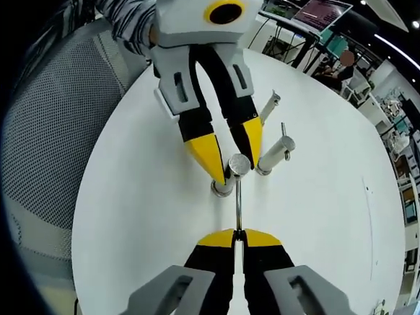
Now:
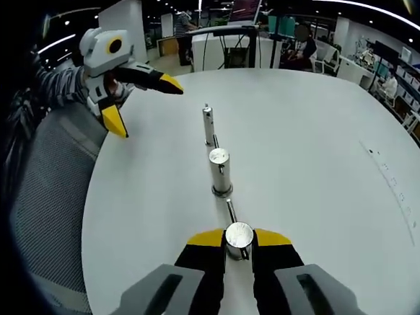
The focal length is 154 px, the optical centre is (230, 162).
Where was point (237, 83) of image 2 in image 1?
[284, 78]
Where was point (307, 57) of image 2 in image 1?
[340, 79]
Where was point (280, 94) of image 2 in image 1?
[317, 106]
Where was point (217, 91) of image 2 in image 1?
[267, 78]
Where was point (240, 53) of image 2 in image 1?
[281, 46]
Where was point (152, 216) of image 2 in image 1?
[190, 170]
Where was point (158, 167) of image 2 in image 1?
hidden
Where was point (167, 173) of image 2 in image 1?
hidden
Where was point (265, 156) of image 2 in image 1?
[297, 154]
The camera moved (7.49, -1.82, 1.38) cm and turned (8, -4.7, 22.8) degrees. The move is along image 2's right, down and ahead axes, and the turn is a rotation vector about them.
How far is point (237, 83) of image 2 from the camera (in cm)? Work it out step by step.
Same point in image 1: (284, 78)
Lens distortion: too large to triangulate
Depth ≈ 39.6 cm
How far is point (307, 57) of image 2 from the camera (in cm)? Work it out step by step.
Same point in image 1: (340, 79)
Lens distortion: too large to triangulate
Depth ≈ 159.2 cm
